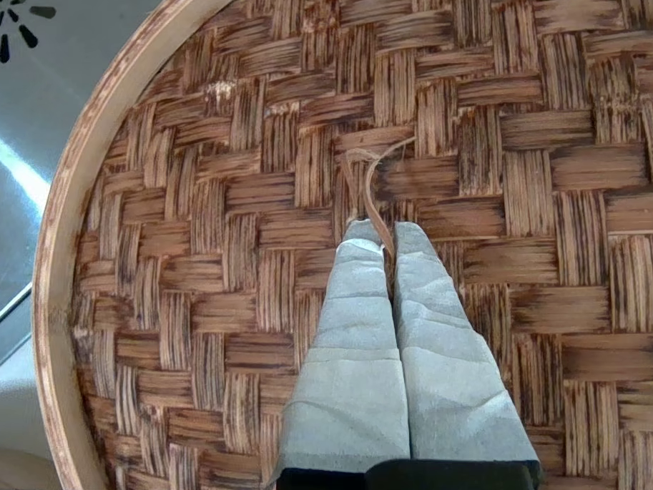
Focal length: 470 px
Query: I'd like to know the distance between the spot at pixel <278, 171> and the spot at pixel <435, 390>. Use meters. Number only.
Result: 0.106
Query: How far does the spot at pixel <372, 344> lie from the point of view of this shot (meters)? Number only.
Result: 0.089
Query: Please report how much more distance separates the camera from the spot at pixel <278, 171> than from the spot at pixel <371, 441>. Use meters. Number only.
Result: 0.095
